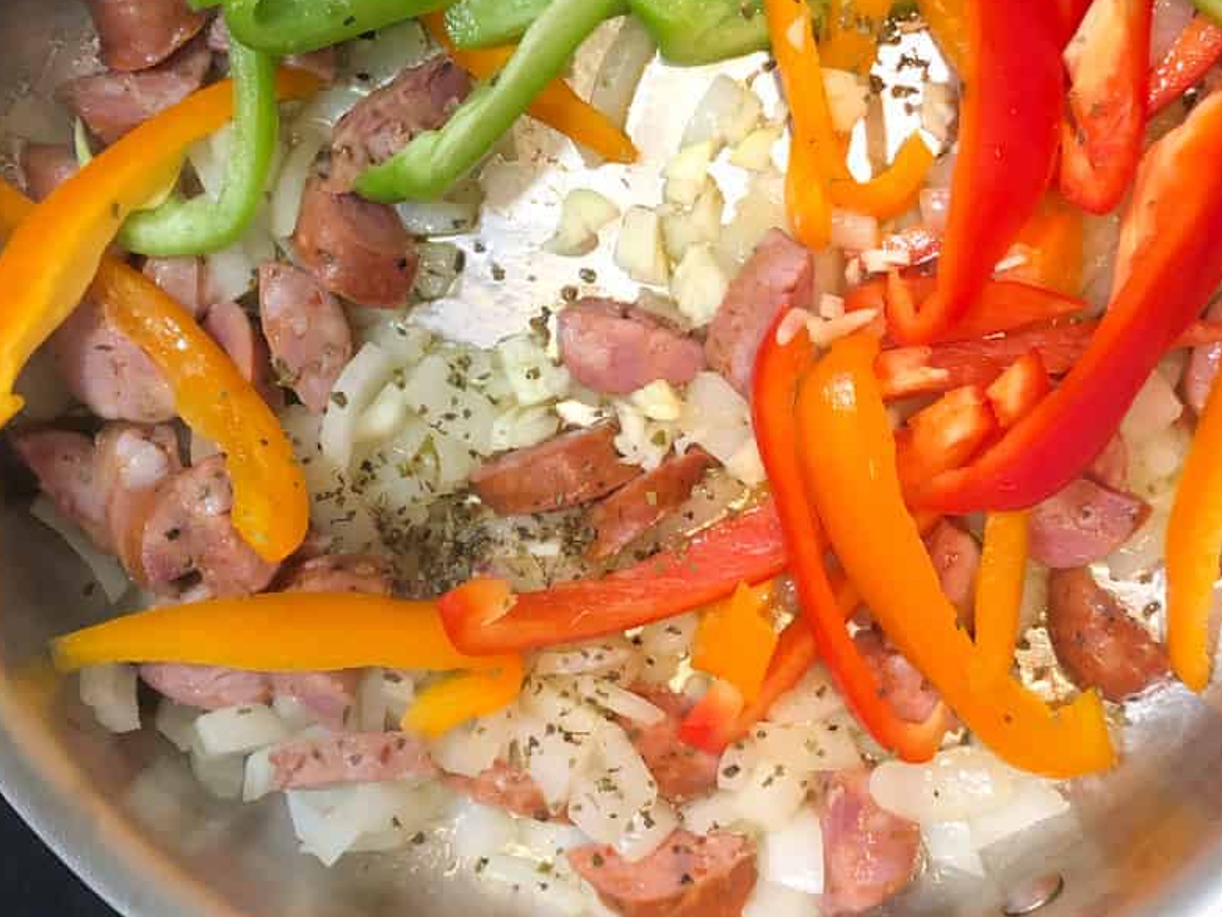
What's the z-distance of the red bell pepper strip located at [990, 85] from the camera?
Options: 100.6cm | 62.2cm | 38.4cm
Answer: 38.4cm
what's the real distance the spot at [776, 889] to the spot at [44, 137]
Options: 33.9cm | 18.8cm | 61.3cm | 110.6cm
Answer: 18.8cm
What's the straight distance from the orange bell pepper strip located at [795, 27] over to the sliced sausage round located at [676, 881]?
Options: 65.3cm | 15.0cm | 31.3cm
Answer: 15.0cm
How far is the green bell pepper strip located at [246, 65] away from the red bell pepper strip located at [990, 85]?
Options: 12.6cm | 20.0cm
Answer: 12.6cm
